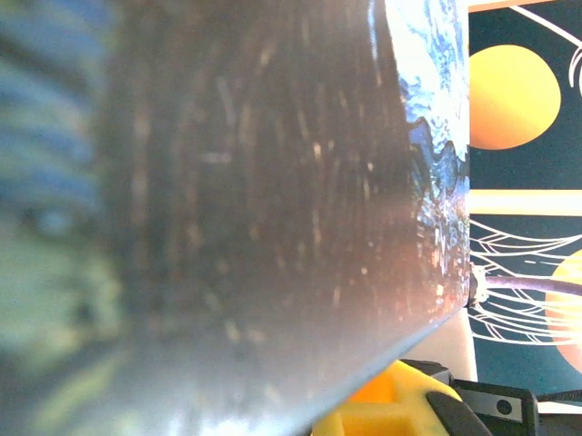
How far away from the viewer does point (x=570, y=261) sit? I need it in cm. 57.7 cm
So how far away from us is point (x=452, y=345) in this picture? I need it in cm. 18.3 cm
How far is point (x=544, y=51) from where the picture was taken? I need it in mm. 583 mm
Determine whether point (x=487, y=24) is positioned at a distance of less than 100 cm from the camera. Yes
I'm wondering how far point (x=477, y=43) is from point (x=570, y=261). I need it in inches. 15.6 in
